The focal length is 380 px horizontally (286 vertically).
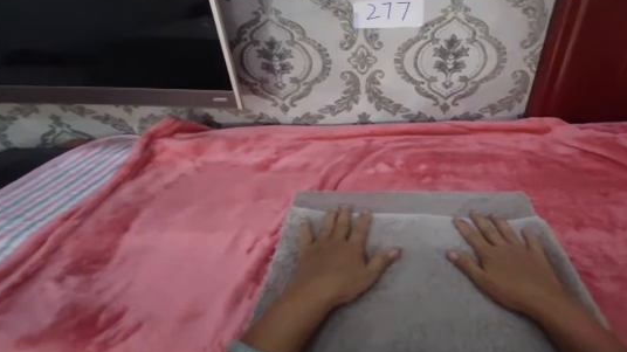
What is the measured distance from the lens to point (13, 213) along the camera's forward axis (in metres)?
0.707

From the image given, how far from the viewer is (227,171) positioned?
727 millimetres

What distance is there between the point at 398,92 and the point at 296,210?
412mm

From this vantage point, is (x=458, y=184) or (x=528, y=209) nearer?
(x=528, y=209)

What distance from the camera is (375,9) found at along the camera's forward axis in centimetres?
62.6

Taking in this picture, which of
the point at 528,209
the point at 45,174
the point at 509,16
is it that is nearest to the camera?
the point at 528,209

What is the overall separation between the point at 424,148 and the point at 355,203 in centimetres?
25.4

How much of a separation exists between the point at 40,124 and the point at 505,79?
1.081m

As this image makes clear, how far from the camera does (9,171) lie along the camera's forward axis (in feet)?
2.721

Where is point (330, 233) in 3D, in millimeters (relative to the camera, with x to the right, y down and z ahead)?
(25, 93, 506)

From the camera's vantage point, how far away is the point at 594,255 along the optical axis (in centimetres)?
47.2

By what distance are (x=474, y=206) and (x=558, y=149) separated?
0.313 meters

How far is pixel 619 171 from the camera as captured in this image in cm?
61.0

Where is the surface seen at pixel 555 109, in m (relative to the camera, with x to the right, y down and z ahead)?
(0.503, -0.174, 0.702)

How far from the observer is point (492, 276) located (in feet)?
1.380

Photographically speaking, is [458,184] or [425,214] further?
[458,184]

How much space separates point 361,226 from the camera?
514mm

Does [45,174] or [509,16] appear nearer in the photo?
[509,16]

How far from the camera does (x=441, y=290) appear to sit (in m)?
0.425

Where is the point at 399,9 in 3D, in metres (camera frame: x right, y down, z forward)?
(0.156, -0.397, 0.617)

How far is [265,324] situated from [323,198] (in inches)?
9.33

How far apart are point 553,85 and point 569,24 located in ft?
0.504

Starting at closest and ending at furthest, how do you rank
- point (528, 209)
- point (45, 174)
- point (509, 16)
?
1. point (528, 209)
2. point (509, 16)
3. point (45, 174)
